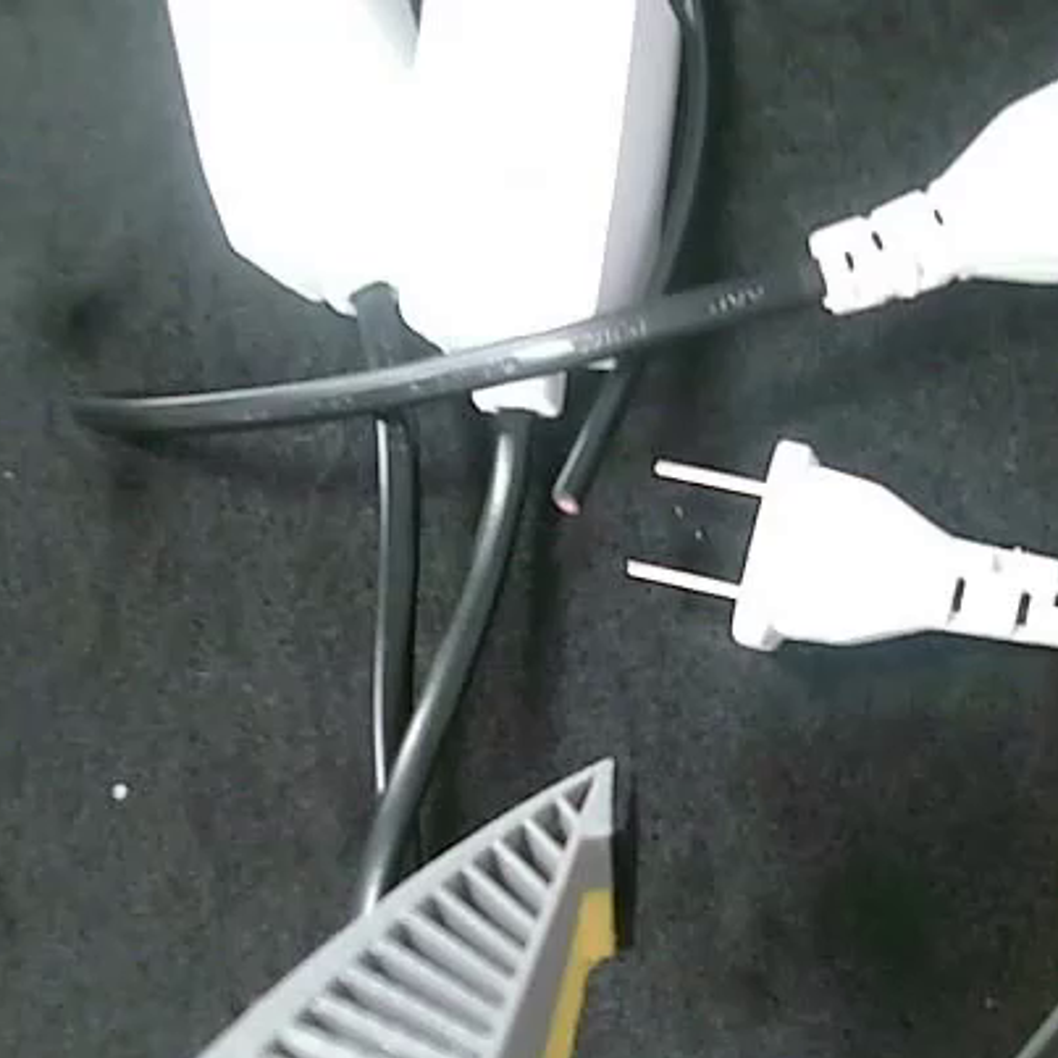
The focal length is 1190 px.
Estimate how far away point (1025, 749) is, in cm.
13.7
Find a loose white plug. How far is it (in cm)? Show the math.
Location: (888, 560)
Endpoints: (862, 479), (862, 644)
Span in pixels = 644 - 479 = 165 px
Real span ≈ 1.9 cm
Depth = focal length * real span / span in pixels = 1190 * 1.9 / 165 = 13.7 cm
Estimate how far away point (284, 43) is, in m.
0.16
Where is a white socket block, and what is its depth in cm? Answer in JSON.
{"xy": [426, 132], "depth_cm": 15.2}
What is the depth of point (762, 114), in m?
0.16
